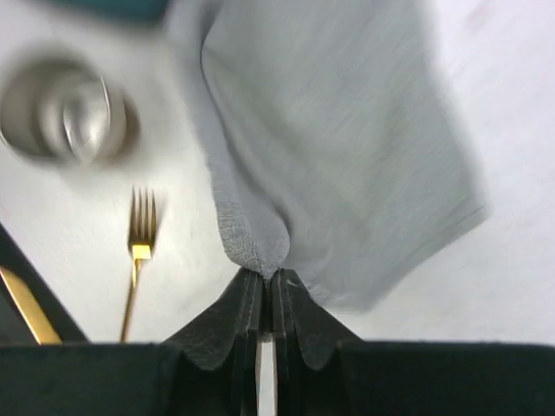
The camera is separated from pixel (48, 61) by 28 centimetres.
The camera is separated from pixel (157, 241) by 36 centimetres.
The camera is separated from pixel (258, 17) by 34 centimetres.
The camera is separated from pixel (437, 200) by 36 centimetres.
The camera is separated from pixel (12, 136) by 28 centimetres.
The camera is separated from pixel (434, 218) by 36 centimetres.
